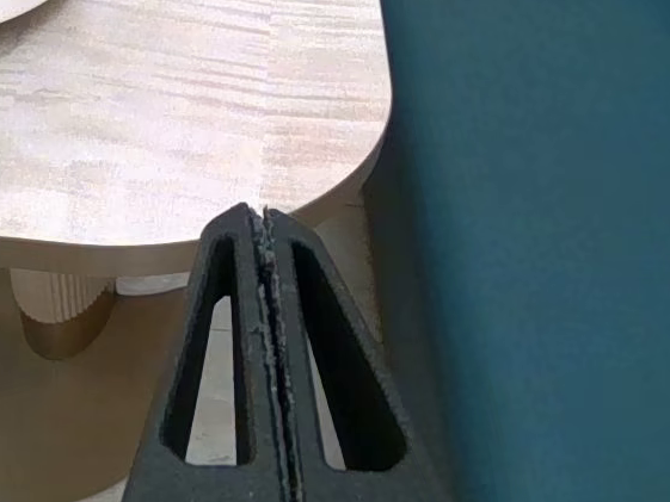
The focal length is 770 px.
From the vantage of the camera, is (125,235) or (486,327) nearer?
(125,235)

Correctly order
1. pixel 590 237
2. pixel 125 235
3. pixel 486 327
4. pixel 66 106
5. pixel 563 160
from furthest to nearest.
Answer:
1. pixel 563 160
2. pixel 590 237
3. pixel 486 327
4. pixel 66 106
5. pixel 125 235

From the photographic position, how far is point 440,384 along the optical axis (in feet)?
2.365

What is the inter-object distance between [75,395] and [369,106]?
0.771 m

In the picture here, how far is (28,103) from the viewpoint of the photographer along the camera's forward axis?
14.67 inches

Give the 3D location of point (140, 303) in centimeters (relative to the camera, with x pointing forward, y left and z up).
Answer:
(115.1, 30.0, -8.2)

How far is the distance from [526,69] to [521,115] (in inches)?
3.92

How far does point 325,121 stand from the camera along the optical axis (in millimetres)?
396

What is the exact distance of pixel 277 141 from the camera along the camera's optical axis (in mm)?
378

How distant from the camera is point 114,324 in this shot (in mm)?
1115

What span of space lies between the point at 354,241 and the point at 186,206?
38.52 inches

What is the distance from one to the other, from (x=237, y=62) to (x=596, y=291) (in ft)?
1.530

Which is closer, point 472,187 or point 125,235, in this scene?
point 125,235

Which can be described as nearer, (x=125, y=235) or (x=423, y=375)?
(x=125, y=235)

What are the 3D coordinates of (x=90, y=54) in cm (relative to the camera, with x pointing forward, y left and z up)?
(41.2, 13.6, 11.0)

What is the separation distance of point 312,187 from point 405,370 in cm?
52.0

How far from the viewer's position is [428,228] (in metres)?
0.822

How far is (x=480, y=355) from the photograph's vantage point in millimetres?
697

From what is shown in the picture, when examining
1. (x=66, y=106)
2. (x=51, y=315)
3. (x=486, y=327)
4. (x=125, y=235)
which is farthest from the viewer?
(x=51, y=315)

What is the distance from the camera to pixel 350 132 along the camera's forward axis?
1.287 feet

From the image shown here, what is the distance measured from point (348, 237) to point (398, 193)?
1.339ft

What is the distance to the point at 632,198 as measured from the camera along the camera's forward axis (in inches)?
34.09

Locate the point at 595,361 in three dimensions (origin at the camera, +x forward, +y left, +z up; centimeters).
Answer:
(70.2, -21.6, -9.6)
